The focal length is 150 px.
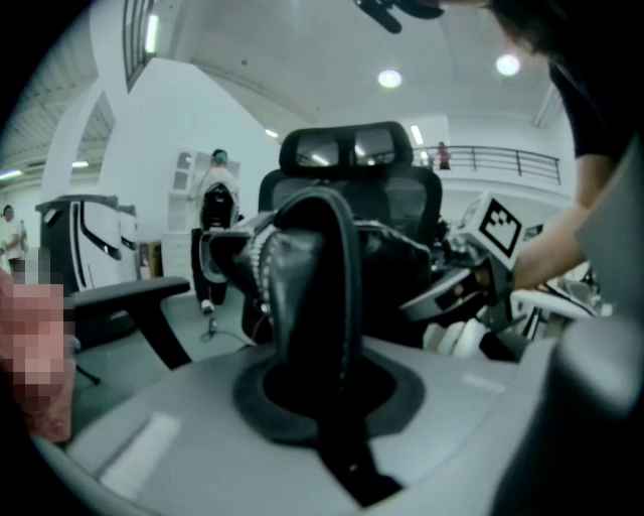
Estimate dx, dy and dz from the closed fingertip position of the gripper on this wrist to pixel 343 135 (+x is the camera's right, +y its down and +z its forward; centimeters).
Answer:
(5.0, -40.7, 25.7)

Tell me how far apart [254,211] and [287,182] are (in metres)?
2.37

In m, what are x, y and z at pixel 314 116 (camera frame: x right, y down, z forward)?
(-0.379, -5.865, 4.929)

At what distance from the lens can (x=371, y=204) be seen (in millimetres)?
357

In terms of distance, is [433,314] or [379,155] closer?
[433,314]

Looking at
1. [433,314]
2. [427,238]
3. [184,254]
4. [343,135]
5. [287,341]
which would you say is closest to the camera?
[287,341]

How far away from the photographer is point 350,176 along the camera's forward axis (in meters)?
0.38

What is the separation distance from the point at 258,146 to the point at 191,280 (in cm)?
243.6

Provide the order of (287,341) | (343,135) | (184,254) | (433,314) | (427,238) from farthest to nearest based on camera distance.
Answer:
(184,254)
(343,135)
(427,238)
(433,314)
(287,341)

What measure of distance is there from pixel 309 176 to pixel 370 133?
0.21m

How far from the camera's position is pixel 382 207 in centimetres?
34.9

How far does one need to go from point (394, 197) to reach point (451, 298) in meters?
0.29

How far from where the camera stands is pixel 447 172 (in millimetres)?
3028

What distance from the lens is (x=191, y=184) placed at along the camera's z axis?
1517 mm

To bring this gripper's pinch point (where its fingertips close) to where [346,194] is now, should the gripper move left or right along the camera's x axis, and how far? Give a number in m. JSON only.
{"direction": "right", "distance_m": 0.053}

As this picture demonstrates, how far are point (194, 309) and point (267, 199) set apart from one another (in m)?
1.73

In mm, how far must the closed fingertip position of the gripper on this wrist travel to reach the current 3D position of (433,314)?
125

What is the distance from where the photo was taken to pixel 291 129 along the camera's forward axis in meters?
5.68

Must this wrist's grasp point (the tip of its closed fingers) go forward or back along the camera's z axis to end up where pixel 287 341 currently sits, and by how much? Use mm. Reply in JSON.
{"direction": "back", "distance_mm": 29}

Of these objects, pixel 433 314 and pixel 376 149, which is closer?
pixel 433 314

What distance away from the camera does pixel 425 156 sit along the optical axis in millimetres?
3778

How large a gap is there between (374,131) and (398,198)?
0.20 m

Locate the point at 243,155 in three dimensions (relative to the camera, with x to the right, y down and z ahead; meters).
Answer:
(-1.334, -1.691, 2.058)

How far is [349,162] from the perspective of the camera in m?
0.38

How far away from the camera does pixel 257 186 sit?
2.39 meters

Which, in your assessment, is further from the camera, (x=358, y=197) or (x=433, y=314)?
(x=358, y=197)

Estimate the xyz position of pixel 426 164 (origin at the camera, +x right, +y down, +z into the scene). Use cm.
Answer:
(309.9, -281.3, 364.4)
